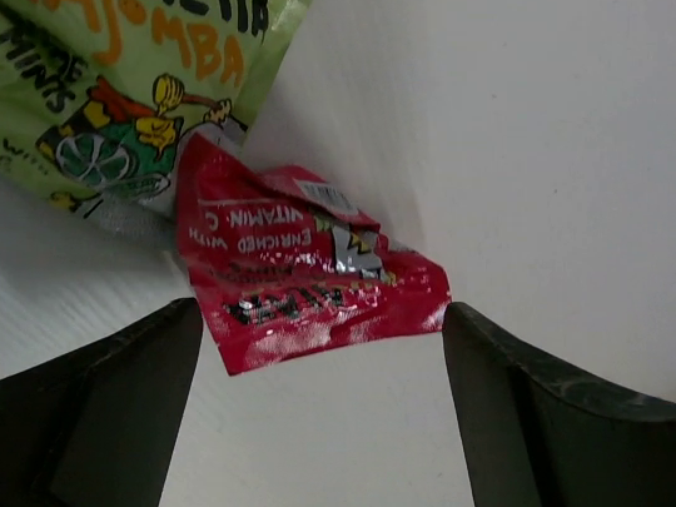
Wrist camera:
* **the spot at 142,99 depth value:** 10.4 cm
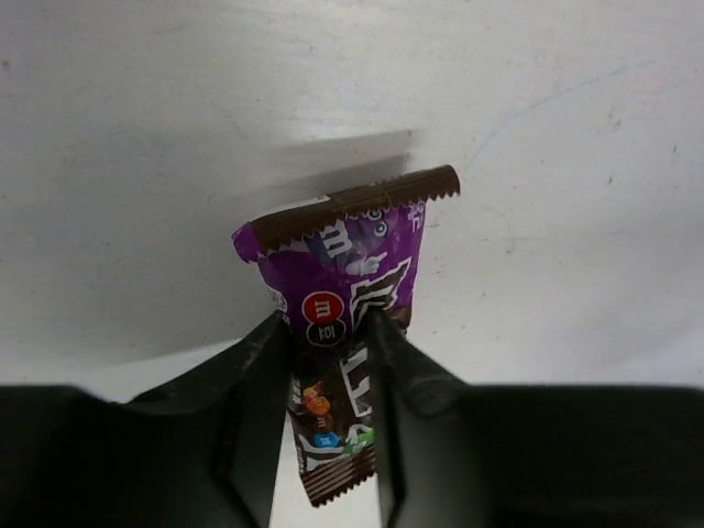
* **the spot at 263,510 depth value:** 9.3 cm
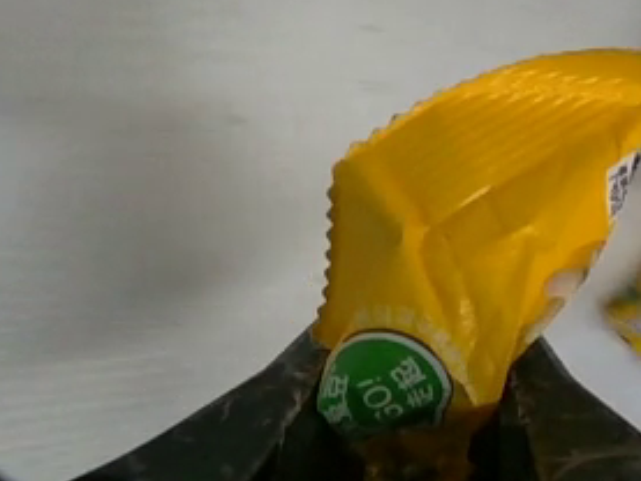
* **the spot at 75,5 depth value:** 16.8 cm
